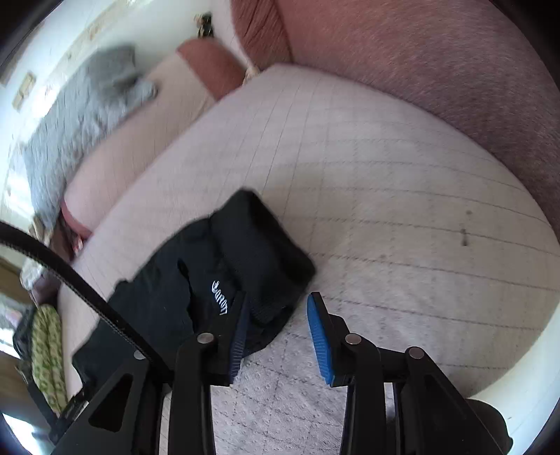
range offset the spot at pixel (147, 245) behind the spot at pixel (309, 424) - 20 cm
range offset the spot at pixel (130, 120) behind the spot at pixel (251, 191) - 23 cm
range offset the spot at pixel (287, 158) behind the spot at pixel (254, 196) - 7 cm
real distance the spot at pixel (147, 245) to the spot at pixel (130, 120) - 39 cm
camera depth of the spot at pixel (231, 324) - 8 cm
distance from the spot at pixel (254, 196) to the spot at pixel (287, 158) - 10 cm
